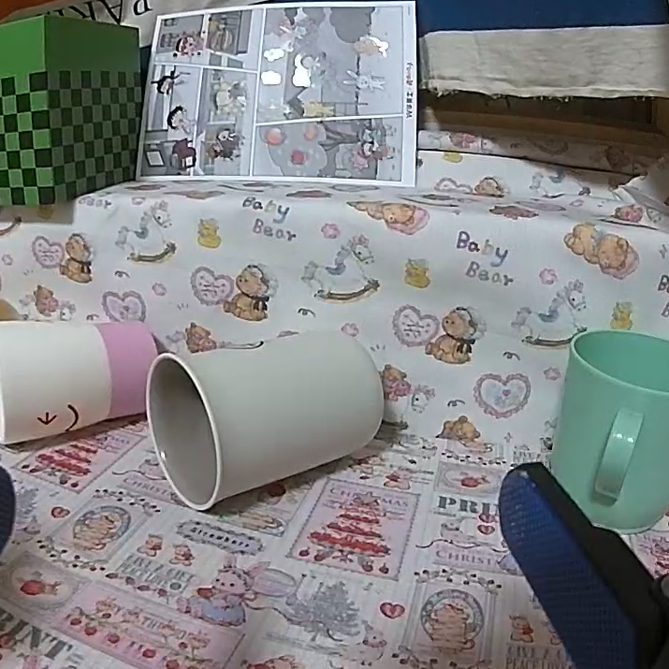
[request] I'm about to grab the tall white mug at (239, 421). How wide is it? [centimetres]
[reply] About 6.9 cm
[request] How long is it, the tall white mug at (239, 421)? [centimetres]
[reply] About 13.2 cm
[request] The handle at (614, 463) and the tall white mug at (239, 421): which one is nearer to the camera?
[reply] The handle
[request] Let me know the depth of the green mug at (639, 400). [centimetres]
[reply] About 21.6 cm
